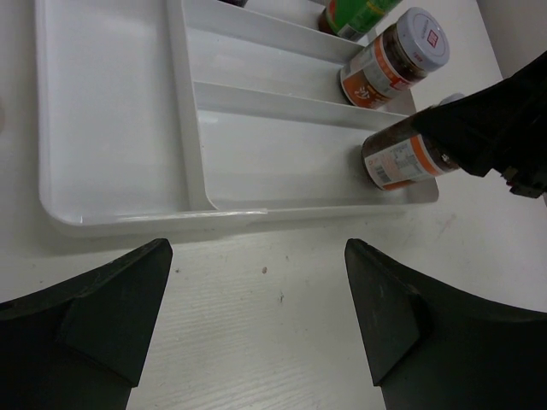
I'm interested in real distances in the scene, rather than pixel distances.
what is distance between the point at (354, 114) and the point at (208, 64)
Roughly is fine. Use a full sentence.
The direct distance between the point at (354, 114) and the point at (208, 64) works out to 15 centimeters.

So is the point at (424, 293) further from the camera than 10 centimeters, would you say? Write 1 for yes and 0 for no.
0

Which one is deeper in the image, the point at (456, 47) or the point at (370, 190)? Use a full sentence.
Ranking the point at (370, 190) and the point at (456, 47) by depth, the farther comes out as the point at (456, 47).

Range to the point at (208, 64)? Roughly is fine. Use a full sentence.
The camera sees the point at (208, 64) at a depth of 29 centimeters.

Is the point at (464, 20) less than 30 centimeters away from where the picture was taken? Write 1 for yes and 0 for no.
0

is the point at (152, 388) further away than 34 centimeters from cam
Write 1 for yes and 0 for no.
0

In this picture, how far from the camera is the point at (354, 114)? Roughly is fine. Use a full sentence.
From where the picture was taken, the point at (354, 114) is about 34 centimeters away.

